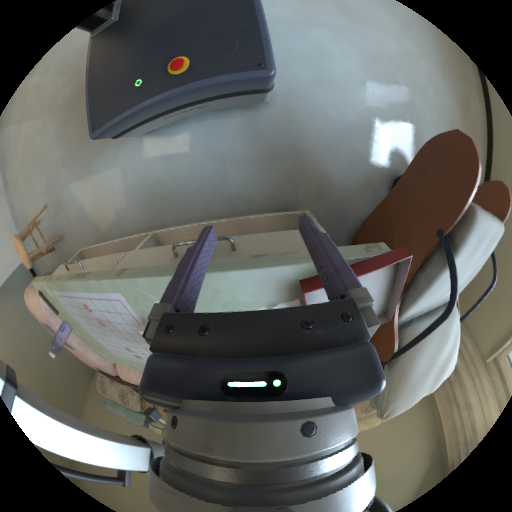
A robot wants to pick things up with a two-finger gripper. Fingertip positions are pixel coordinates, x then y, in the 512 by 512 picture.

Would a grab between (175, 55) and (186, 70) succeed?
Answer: Yes

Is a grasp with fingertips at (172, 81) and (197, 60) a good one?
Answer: No

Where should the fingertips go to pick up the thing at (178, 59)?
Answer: [[161, 77], [195, 54]]

